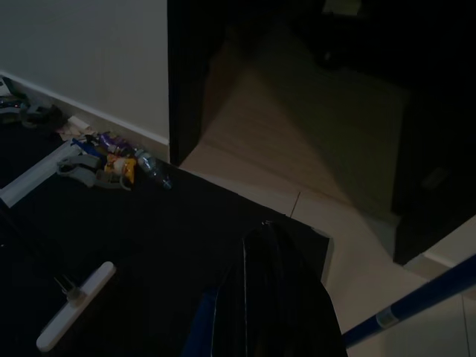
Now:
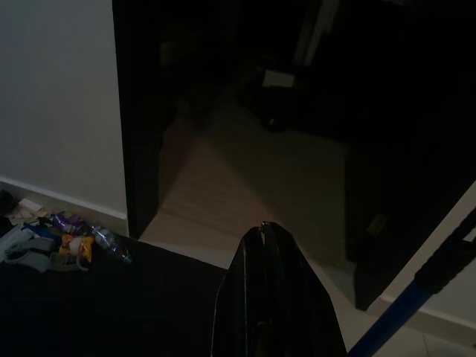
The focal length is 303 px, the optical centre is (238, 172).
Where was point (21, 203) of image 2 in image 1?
[70, 120]
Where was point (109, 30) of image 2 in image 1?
out of view
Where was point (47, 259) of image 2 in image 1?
[93, 176]
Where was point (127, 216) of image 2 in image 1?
[169, 142]
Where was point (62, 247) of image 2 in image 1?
[107, 165]
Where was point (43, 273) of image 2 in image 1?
[90, 188]
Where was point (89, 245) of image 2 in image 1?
[132, 166]
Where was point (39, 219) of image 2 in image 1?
[86, 137]
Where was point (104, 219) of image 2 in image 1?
[147, 143]
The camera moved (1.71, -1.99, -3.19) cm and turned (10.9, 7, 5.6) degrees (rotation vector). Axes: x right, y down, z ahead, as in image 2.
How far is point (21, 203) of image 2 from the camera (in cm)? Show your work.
Same point in image 1: (70, 120)
Lens distortion: small
Without the rotation = (70, 120) rotated by (-10.9, -7, -5.6) degrees = (18, 196)
Parallax in y = 196 - 203 = -7 px, too small to triangulate
Depth ~ 67.7 cm
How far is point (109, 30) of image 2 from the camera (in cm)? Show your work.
Same point in image 1: out of view, so can't triangulate
Depth ~ 42.7 cm
